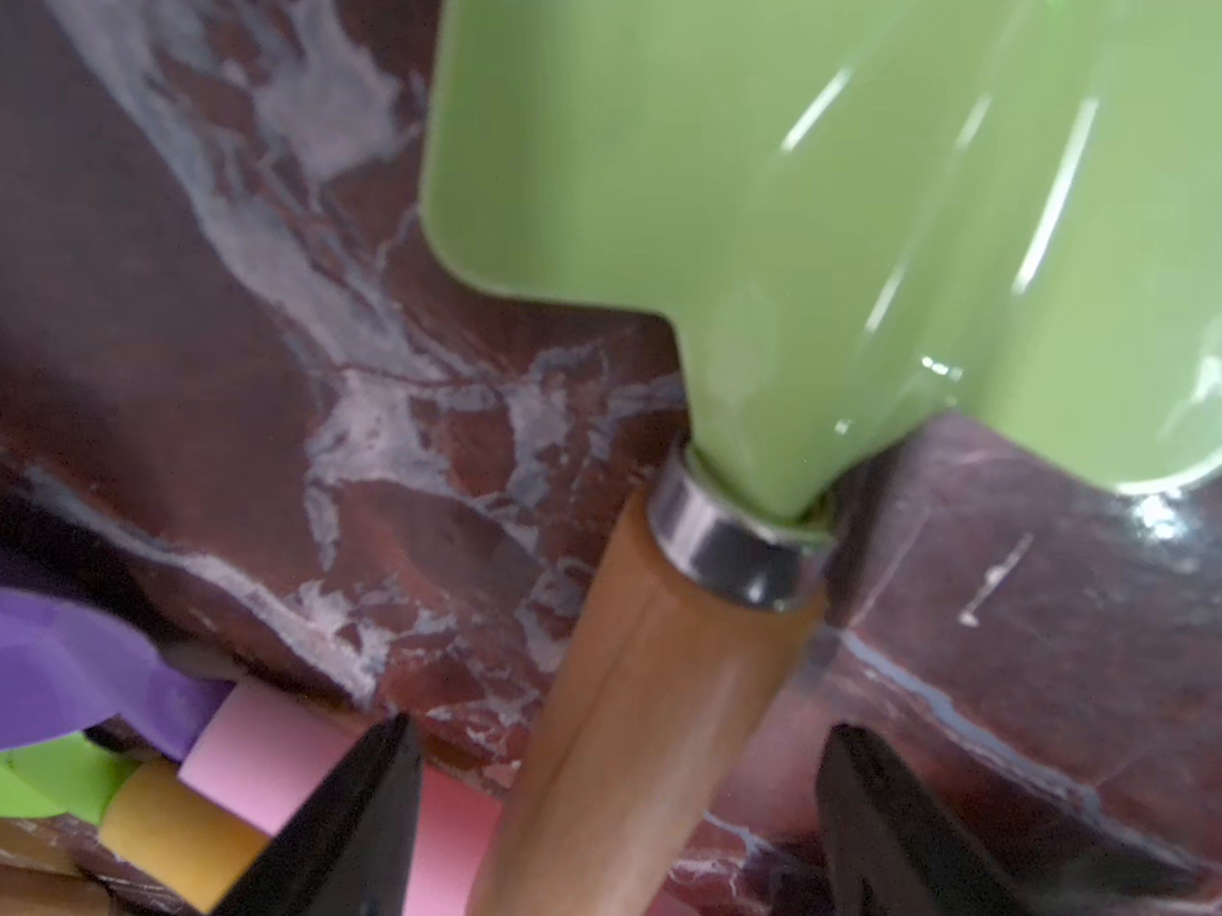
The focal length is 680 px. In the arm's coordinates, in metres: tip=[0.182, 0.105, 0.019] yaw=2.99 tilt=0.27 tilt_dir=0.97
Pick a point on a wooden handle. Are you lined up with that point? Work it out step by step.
Wooden handle: pixel (661, 720)
Where the gripper would land: (619, 753)
Gap right in the picture ~ 0.005 m
Gap up in the picture ~ 0.030 m
Picture right, in the arm's axes = (cos(yaw), sin(yaw)) = (cos(2.99), sin(2.99)) = (-0.989, 0.151)
Picture up, in the arm's axes = (-sin(yaw), cos(yaw)) = (-0.151, -0.989)
Move = gap right * picture right + gap up * picture up = 0.005 * (-0.989, 0.151) + 0.030 * (-0.151, -0.989) = (-0.009, -0.029) m
Target = tip + move = (0.182, 0.105) + (-0.009, -0.029) = (0.173, 0.076) m
Distance to move = sqrt((-0.009)**2 + (-0.029)**2) = 0.030 m
Lined up (within 0.02 m)? 0.030 >= 0.02, so no
